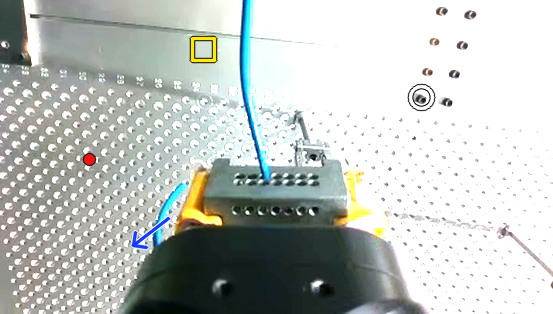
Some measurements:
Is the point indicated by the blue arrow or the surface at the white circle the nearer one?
surface at the white circle
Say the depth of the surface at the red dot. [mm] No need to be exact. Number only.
475
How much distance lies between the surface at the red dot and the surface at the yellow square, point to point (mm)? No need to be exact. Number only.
193
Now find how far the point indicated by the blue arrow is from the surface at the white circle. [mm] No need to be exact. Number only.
402
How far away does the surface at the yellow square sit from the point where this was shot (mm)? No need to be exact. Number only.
431
